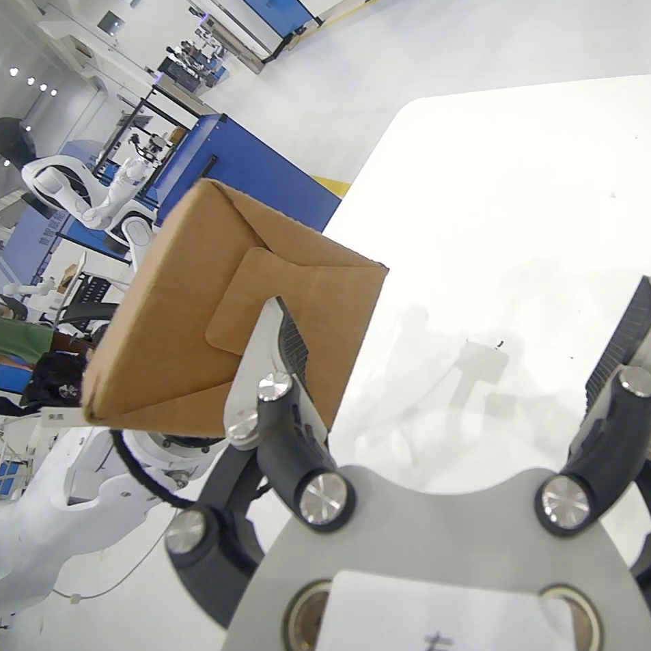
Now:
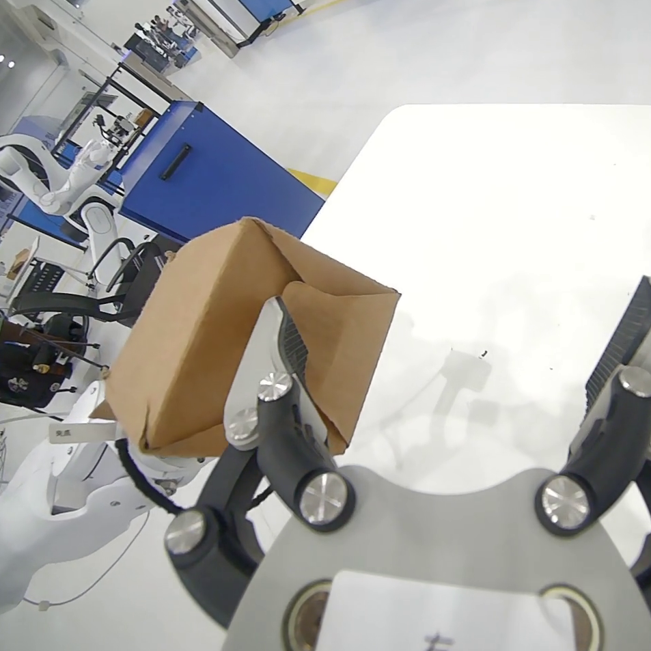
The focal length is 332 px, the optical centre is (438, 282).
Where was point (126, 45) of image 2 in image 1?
[159, 68]
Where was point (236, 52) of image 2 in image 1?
[261, 68]
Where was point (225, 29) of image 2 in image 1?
[250, 47]
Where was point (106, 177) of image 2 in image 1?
[145, 192]
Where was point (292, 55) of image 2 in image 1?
[313, 66]
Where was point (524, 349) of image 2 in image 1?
[542, 338]
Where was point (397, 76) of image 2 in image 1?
[414, 78]
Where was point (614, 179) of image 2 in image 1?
[635, 154]
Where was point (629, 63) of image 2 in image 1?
out of view
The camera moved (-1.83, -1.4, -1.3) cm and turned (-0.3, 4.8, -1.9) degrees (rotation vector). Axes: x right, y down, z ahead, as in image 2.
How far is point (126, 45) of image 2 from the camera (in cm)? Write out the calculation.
Match in image 1: (159, 68)
Lens distortion: too large to triangulate
Depth ≈ 405.3 cm
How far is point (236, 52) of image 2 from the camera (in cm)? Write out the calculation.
Match in image 1: (261, 68)
Lens distortion: too large to triangulate
Depth ≈ 497.0 cm
